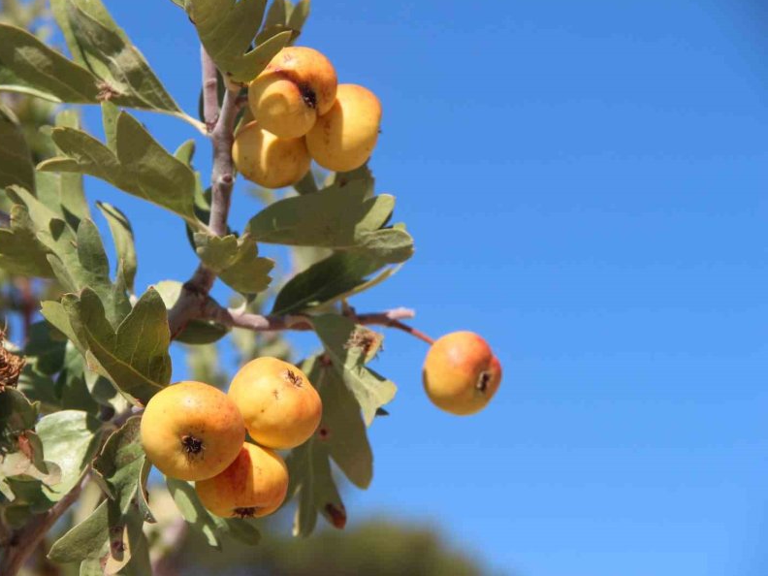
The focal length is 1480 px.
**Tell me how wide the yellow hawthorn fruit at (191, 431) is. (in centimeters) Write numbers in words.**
Two centimetres

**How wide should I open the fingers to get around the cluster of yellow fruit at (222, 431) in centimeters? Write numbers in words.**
Three centimetres

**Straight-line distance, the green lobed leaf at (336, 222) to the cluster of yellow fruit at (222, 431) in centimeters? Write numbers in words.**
Seven centimetres

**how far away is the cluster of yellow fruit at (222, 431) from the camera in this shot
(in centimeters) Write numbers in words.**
Twenty-seven centimetres

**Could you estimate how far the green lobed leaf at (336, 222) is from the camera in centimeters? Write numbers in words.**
Thirty-two centimetres

